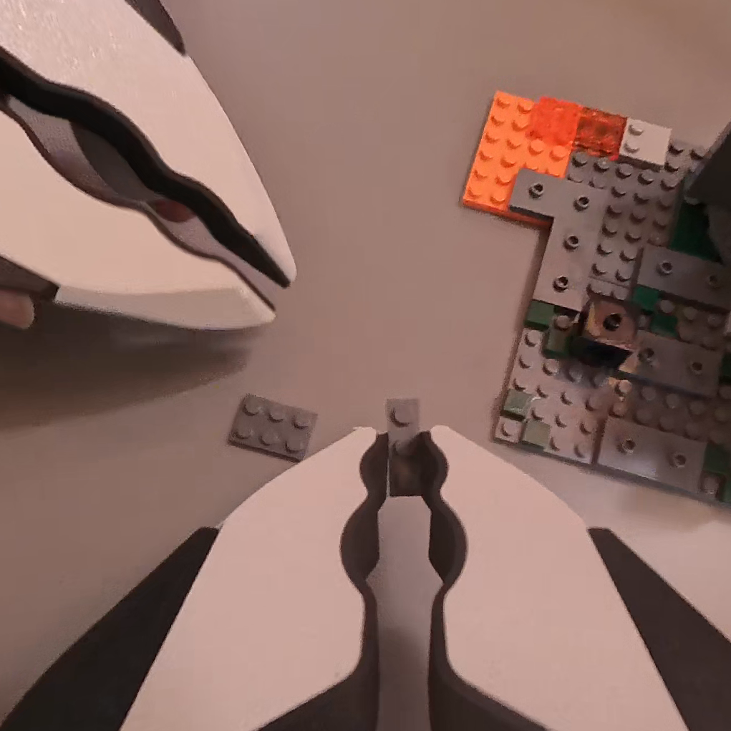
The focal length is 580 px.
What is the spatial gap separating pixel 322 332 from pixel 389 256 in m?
0.036

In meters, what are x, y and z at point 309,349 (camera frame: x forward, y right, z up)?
(0.196, -0.017, 0.003)

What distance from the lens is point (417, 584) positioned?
16.3 centimetres

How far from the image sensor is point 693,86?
0.234 meters

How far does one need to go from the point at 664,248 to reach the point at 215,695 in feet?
0.640

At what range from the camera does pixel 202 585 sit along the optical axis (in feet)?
0.266

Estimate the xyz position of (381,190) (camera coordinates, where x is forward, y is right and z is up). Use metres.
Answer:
(0.220, 0.007, 0.058)

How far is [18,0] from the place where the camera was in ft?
0.438

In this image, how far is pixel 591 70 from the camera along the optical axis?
23.8 cm

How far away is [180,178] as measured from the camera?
0.150 metres

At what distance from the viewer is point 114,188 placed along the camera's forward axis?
0.185 m

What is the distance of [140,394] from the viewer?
191 mm

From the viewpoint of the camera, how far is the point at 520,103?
227 mm

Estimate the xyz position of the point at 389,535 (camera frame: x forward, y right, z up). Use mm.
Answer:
(169, 8, -54)
